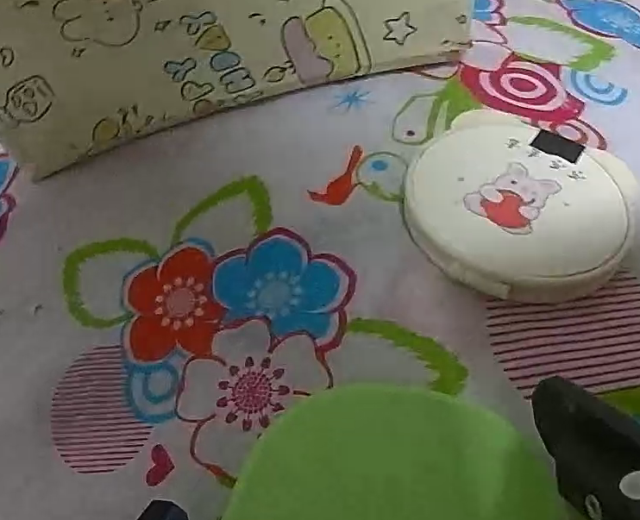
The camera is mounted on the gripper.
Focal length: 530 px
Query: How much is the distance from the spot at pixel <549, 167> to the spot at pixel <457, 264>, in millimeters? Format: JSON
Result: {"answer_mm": 54}
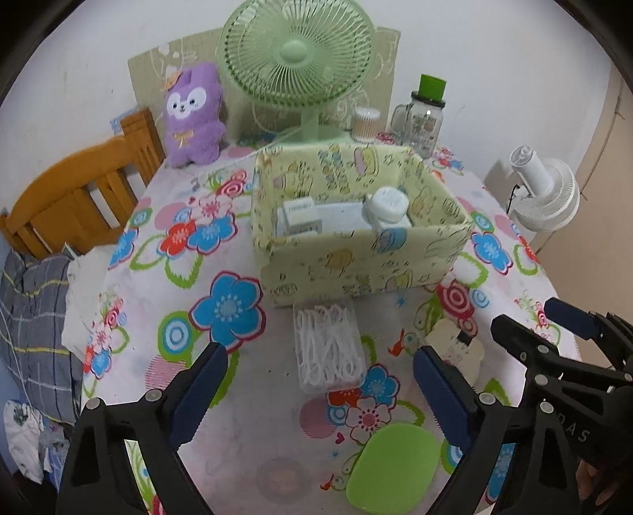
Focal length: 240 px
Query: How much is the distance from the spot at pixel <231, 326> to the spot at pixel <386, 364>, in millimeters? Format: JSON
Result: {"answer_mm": 158}
